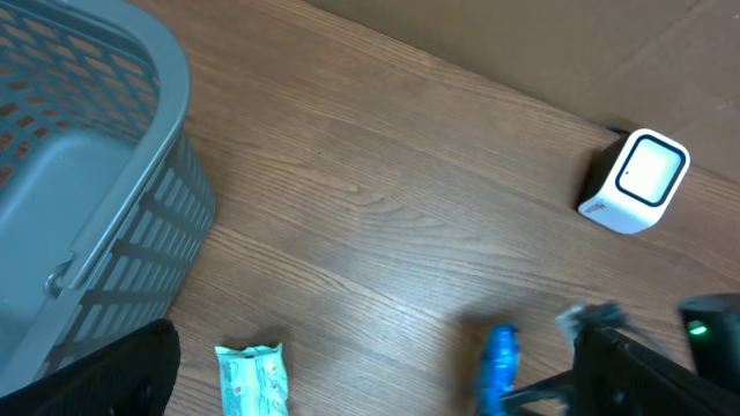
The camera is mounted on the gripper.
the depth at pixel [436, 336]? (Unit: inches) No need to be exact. 19 in
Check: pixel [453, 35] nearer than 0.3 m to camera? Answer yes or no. no
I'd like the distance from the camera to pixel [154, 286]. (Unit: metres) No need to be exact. 0.35 m
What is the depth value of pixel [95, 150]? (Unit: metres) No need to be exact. 0.48 m
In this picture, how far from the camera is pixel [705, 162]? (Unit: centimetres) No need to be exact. 60 cm
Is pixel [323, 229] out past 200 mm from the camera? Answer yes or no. yes
